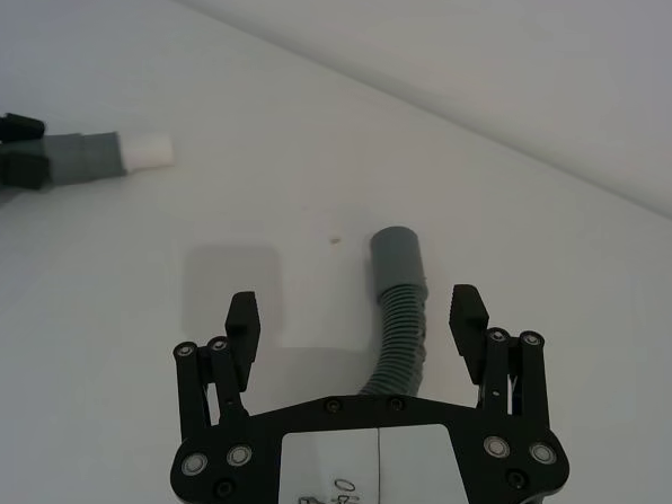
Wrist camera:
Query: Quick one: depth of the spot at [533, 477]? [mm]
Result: Estimated at 98mm.
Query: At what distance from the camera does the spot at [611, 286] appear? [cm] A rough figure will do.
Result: It's 26cm away.
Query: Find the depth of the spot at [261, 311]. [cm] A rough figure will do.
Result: Roughly 22cm from the viewpoint.
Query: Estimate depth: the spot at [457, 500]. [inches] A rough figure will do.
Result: About 4in.
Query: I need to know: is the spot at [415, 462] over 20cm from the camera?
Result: No
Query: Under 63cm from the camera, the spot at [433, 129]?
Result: Yes
